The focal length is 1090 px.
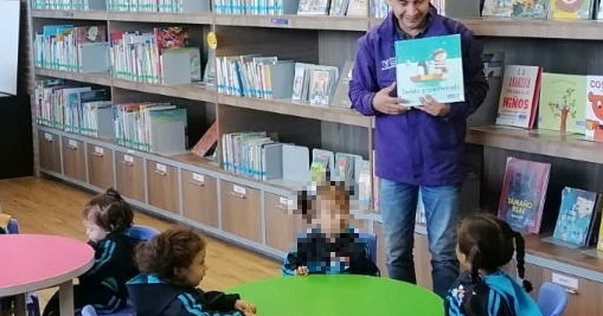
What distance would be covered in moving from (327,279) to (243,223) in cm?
305

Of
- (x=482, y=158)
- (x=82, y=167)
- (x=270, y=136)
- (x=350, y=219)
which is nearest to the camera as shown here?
(x=350, y=219)

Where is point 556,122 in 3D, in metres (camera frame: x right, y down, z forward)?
(1.06, -0.15, 4.49)

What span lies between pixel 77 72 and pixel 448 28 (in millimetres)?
4614

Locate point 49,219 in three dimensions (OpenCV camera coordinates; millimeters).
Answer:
(-1703, 419, 7369)

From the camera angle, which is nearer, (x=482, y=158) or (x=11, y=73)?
(x=482, y=158)

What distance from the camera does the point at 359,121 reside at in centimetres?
532

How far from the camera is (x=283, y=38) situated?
6.55m

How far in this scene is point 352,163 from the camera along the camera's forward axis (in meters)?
5.67

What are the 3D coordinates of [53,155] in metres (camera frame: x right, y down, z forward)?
(-1.99, -0.01, 8.80)

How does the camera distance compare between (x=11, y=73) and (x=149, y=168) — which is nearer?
(x=149, y=168)

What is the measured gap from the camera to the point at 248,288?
323 centimetres

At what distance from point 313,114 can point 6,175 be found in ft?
13.7

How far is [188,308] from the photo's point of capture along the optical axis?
2.83 metres

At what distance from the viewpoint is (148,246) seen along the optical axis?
298cm

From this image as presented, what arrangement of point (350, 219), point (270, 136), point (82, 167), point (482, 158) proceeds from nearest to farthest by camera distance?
point (350, 219)
point (482, 158)
point (270, 136)
point (82, 167)

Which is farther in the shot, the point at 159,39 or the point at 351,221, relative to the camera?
the point at 159,39

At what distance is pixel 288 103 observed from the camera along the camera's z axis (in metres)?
5.85

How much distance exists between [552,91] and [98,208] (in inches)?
75.7

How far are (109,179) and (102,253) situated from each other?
4119mm

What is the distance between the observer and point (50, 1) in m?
8.61

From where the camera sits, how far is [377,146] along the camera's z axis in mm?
4452

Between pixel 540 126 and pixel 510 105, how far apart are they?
0.18 meters
